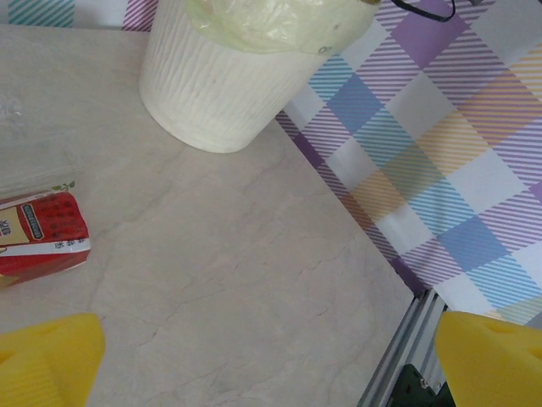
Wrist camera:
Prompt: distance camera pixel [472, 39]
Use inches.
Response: Roughly 20.5 inches from the viewpoint.

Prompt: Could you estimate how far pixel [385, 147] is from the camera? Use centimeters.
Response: The camera is 65.8 centimeters from pixel [385, 147].

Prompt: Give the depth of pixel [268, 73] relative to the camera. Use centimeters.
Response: Approximately 41.4 centimeters.

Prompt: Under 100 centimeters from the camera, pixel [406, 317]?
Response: yes

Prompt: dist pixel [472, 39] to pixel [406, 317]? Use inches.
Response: They're about 18.8 inches apart.

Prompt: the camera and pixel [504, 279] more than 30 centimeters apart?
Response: yes

